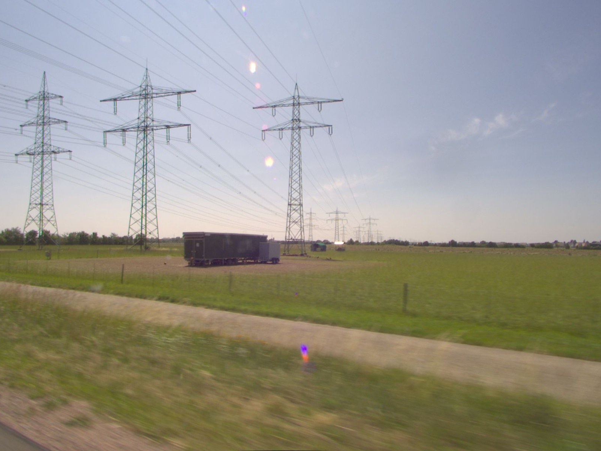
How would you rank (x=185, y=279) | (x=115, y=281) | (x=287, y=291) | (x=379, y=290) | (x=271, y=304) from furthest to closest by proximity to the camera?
(x=185, y=279) → (x=115, y=281) → (x=379, y=290) → (x=287, y=291) → (x=271, y=304)

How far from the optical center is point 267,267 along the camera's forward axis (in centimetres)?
3838

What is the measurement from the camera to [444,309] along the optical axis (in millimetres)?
12742

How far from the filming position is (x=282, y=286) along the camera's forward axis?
19645 millimetres

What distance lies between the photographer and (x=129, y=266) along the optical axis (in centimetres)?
3579

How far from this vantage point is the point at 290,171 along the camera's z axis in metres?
71.4

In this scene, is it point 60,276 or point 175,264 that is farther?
point 175,264

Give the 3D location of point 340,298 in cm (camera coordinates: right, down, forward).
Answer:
(179, 313, 1659)

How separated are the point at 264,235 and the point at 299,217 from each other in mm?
22938

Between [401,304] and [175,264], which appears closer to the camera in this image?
[401,304]

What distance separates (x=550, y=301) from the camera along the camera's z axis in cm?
1641

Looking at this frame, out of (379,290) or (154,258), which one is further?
(154,258)

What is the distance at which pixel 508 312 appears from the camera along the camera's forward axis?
13.8m

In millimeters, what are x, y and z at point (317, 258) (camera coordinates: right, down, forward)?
(2806, 5218, 61280)

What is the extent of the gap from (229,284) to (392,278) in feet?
39.0

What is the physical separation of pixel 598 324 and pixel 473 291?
24.0ft

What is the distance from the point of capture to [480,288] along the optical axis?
20.1 meters

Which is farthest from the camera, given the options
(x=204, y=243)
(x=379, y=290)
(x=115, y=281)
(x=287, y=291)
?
(x=204, y=243)

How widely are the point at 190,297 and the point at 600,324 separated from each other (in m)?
14.6

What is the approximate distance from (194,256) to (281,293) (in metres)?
23.5

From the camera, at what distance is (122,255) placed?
53.9 m

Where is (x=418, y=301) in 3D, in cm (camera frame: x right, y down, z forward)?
(505, 314, 1614)

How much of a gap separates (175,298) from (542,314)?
1370 cm
